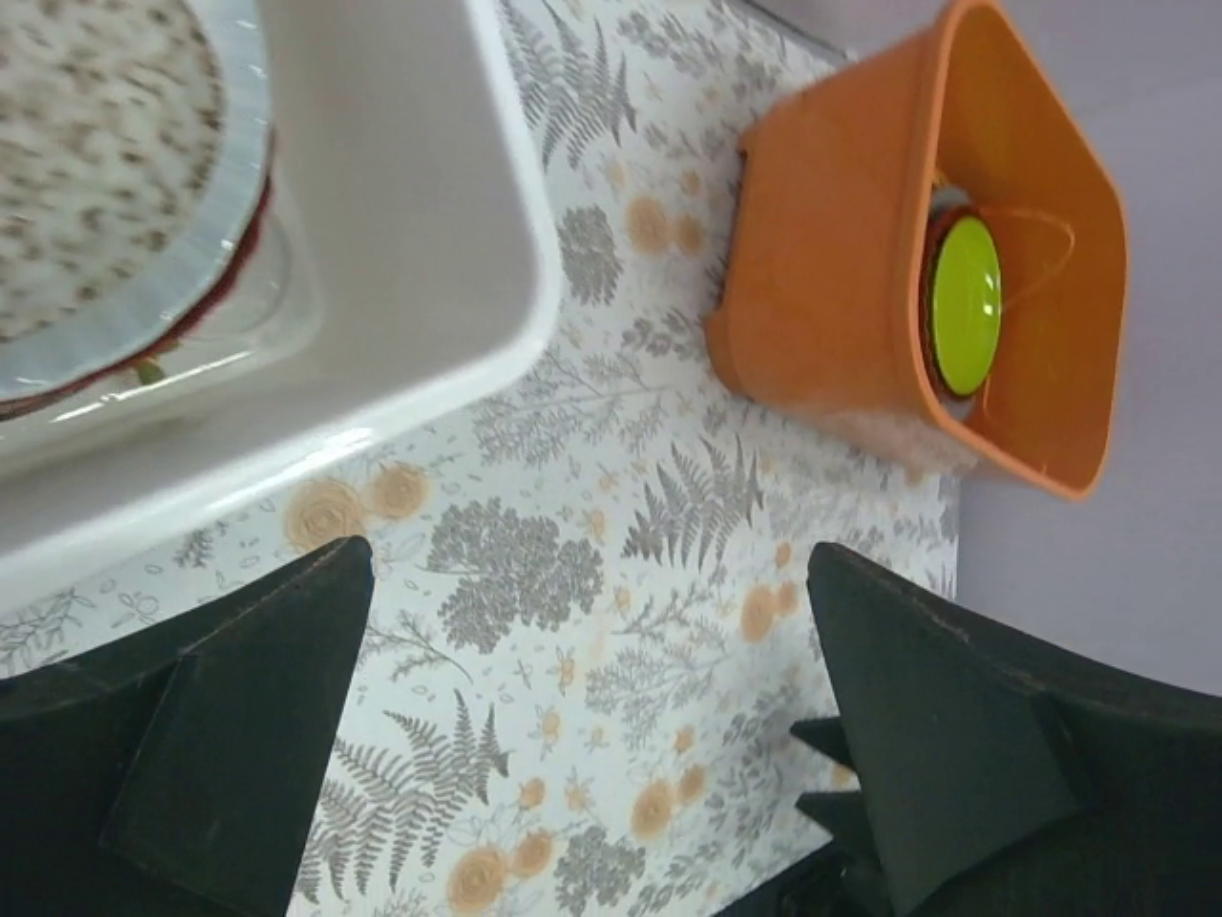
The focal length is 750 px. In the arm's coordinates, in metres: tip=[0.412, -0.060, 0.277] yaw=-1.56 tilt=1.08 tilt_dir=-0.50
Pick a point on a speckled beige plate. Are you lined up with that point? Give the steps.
Speckled beige plate: at (134, 100)
Spot straight below the gripper: (214, 504)
Gap right in the image ≈ -0.060 m
Gap up in the image ≈ 0.113 m
Image right, in the arm's axes = (cos(yaw), sin(yaw)) = (cos(-1.56), sin(-1.56)) = (0.011, -1.000)
Image up, in the arm's axes = (-sin(yaw), cos(yaw)) = (1.000, 0.011)
Move = gap right * image right + gap up * image up = -0.060 * (0.011, -1.000) + 0.113 * (1.000, 0.011) = (0.112, 0.061) m
Goal = tip + move = (0.412, -0.060) + (0.112, 0.061) = (0.524, 0.001) m
Distance to move = sqrt(0.112^2 + 0.061^2) = 0.128 m
Lined up (within 0.02 m)? 0.128 >= 0.02, so no
